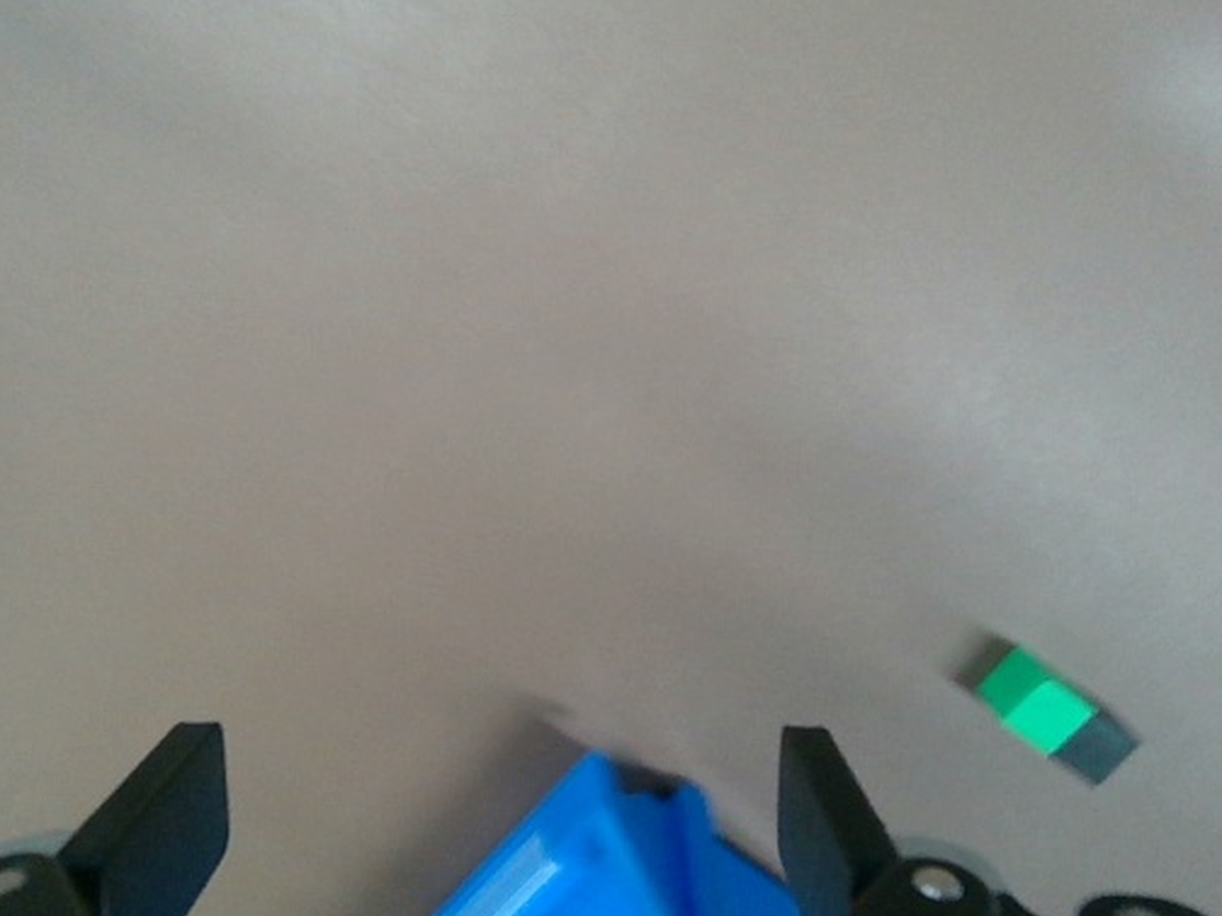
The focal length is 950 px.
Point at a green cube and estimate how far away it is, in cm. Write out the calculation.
Location: (1033, 700)
Endpoints: (993, 671), (1073, 734)
Span in pixels = sqrt((1073 - 993)**2 + (734 - 671)**2) = 102 px
Physical span ~ 5.0 cm
Depth = focal length * physical span / span in pixels = 950 * 5.0 / 102 = 46.6 cm
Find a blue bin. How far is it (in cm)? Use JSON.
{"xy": [645, 871], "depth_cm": 43.2}
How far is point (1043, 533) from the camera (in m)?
0.49
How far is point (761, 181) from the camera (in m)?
0.45
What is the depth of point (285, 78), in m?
0.45
